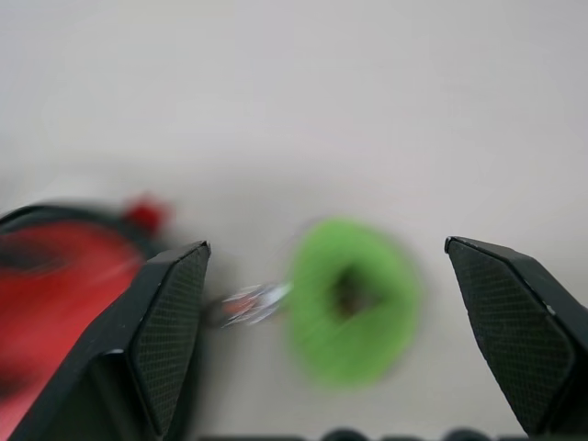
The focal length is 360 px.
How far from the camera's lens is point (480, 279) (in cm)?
8.7

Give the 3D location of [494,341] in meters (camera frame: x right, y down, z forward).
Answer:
(0.046, 0.027, 0.080)

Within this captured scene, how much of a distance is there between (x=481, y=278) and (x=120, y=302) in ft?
0.263

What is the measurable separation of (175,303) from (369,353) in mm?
105

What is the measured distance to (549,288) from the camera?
0.069 meters

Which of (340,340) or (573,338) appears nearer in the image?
(573,338)

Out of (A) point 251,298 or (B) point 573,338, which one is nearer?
(B) point 573,338

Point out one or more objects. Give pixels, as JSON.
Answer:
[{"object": "green ring", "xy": [355, 299]}]

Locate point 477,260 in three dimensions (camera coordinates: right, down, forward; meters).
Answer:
(0.046, 0.010, 0.088)

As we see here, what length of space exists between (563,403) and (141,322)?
74mm

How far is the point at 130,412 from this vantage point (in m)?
0.064

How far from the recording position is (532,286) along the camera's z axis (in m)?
0.069

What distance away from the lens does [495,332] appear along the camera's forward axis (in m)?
0.080

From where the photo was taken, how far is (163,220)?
0.198 m

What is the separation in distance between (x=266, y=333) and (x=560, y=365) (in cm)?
12.4

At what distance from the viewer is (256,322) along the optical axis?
0.170 meters

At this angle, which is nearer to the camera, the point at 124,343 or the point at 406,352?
the point at 124,343

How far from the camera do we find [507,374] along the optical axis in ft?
0.247
